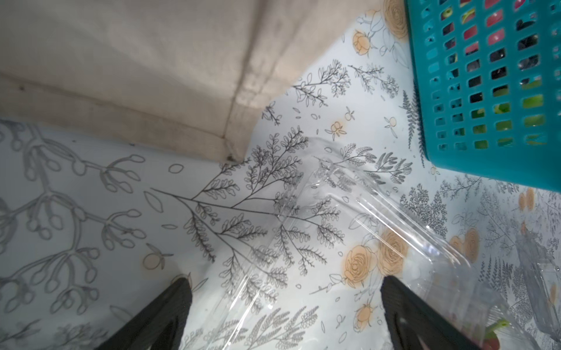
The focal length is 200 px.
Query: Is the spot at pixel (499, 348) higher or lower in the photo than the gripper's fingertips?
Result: lower
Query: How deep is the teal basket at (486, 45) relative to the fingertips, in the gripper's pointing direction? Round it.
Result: ~9 centimeters
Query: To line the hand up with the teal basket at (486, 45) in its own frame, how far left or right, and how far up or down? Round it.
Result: 13 centimeters to the right, 10 centimeters up
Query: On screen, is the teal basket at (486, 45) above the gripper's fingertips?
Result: yes
